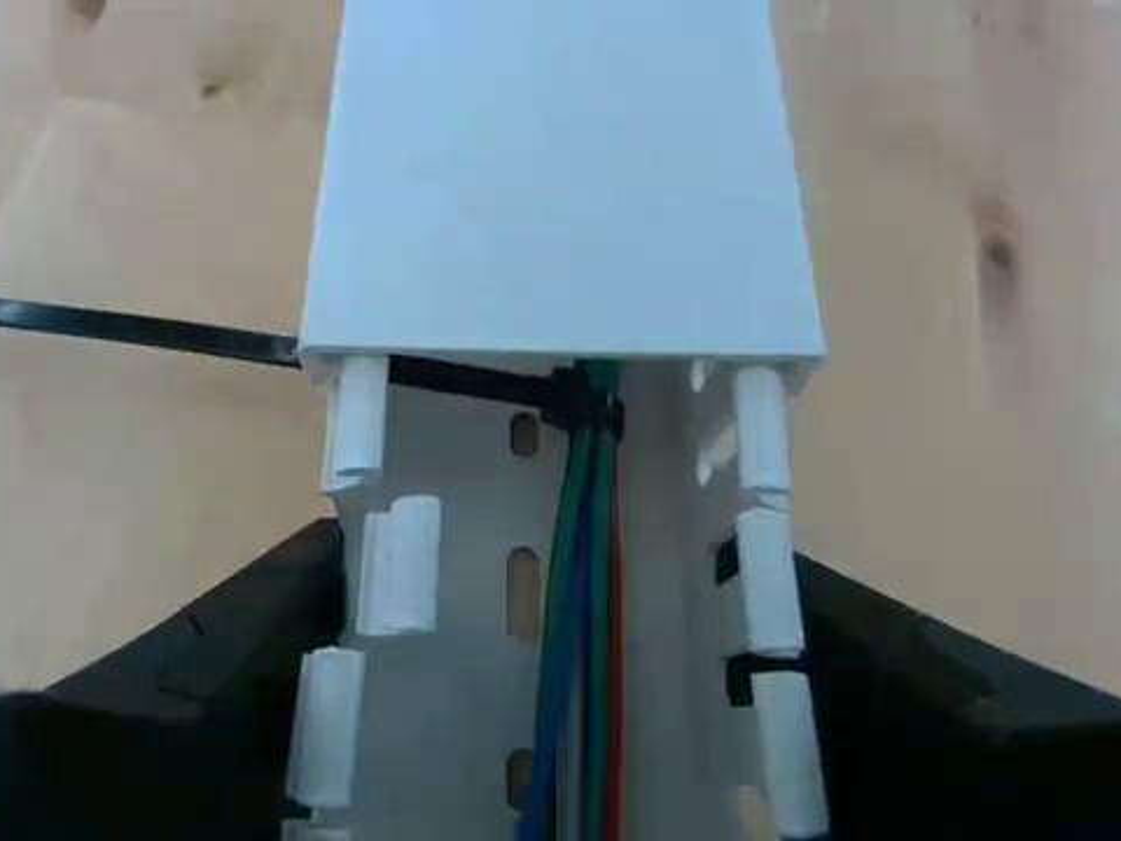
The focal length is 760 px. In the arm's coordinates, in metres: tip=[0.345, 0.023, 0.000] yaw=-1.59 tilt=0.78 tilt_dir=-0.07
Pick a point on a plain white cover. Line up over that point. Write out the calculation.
Plain white cover: pixel (552, 164)
Going straight down, the gripper lands at: (534, 558)
Offset right in the image: about -0.002 m
Offset up in the image: about 0.036 m
Image right, in the arm's axes = (cos(yaw), sin(yaw)) = (cos(-1.59), sin(-1.59)) = (-0.019, -1.000)
Image up, in the arm's axes = (-sin(yaw), cos(yaw)) = (1.000, -0.019)
Move = offset right * image right + offset up * image up = -0.002 * (-0.019, -1.000) + 0.036 * (1.000, -0.019) = (0.036, 0.001) m
Target = tip + move = (0.345, 0.023) + (0.036, 0.001) = (0.381, 0.024) m
Distance to move = sqrt(0.036^2 + 0.001^2) = 0.036 m
Lined up before moving (within 0.02 m)? 0.036 >= 0.02, so no
